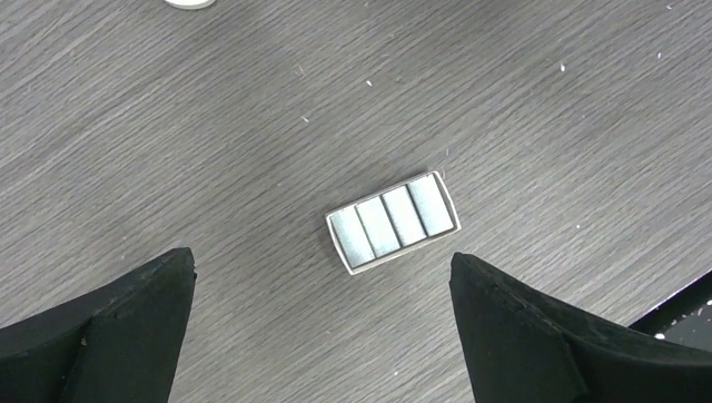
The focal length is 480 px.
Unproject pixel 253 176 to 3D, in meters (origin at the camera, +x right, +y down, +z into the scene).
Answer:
(-0.049, -0.012, 0.224)

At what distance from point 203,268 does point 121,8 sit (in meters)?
0.126

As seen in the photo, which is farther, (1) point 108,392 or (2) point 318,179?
(2) point 318,179

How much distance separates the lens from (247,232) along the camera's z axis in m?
0.226

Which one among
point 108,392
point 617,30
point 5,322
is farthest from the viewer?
point 617,30

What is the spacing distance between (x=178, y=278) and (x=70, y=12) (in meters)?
0.158

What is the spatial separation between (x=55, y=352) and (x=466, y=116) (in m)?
0.202

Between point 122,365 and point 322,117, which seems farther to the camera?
point 322,117

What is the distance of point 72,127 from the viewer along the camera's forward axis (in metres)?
0.214

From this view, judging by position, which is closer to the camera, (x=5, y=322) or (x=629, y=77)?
(x=5, y=322)

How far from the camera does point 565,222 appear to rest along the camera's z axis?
0.243 metres

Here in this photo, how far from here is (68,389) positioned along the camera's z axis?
0.245 ft

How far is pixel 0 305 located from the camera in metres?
0.214

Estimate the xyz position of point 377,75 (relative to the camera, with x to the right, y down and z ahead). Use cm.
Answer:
(1.0, -6.0, 22.8)

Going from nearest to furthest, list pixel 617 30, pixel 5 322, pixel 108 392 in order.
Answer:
pixel 108 392 → pixel 5 322 → pixel 617 30

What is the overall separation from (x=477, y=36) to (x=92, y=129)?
0.187 metres

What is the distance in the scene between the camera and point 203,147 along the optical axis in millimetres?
221

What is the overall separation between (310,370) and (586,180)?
164 mm

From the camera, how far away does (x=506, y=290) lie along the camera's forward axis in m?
0.108

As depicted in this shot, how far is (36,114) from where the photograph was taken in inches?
8.34

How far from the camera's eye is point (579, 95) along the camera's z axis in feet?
0.787

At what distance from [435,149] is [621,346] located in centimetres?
16.5

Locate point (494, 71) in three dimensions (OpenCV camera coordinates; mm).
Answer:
(66, -62, 235)
